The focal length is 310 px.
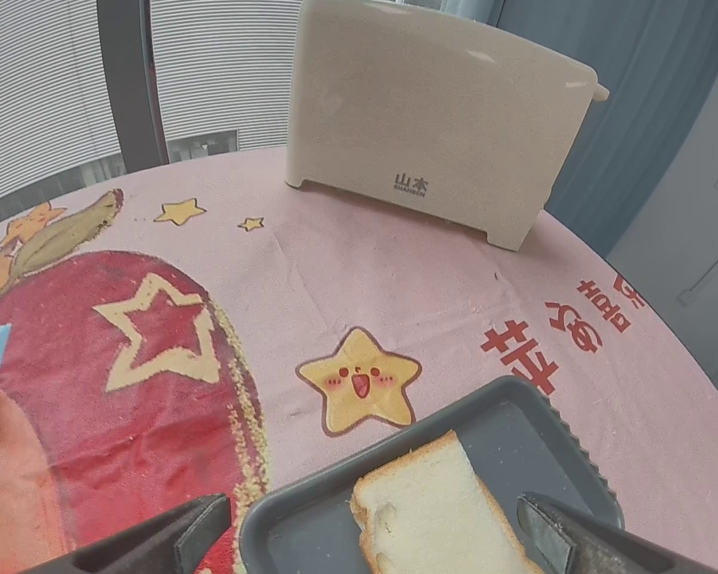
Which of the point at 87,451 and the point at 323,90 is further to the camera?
the point at 323,90

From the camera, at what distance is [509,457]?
12.7 centimetres

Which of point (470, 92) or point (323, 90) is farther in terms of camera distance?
point (323, 90)

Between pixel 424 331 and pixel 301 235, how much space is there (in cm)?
11.4

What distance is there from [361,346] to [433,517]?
0.307 ft

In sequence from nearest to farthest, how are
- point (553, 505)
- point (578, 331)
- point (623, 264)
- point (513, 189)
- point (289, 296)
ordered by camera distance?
point (553, 505), point (289, 296), point (578, 331), point (513, 189), point (623, 264)

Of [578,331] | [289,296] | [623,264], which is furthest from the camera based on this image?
[623,264]

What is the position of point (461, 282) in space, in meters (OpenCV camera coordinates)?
(0.073, -0.005, 0.221)

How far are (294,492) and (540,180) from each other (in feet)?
0.865

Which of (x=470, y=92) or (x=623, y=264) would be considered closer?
(x=470, y=92)

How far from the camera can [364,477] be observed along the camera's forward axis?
0.105 m

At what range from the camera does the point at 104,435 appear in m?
0.107

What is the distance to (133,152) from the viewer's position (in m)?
0.471

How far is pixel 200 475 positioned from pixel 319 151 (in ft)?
0.798

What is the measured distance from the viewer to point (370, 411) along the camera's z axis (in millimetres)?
138

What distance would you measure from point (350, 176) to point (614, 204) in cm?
168.5

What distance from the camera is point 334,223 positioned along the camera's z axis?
0.816 feet

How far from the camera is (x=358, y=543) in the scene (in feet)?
0.300

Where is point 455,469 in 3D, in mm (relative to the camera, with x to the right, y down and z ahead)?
(39, 72, 108)

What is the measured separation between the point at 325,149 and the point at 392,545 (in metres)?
0.266

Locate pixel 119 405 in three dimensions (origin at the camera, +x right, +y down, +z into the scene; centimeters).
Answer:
(-11.5, 5.1, 11.9)

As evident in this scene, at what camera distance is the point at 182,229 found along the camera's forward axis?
221mm

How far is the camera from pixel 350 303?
0.615 ft
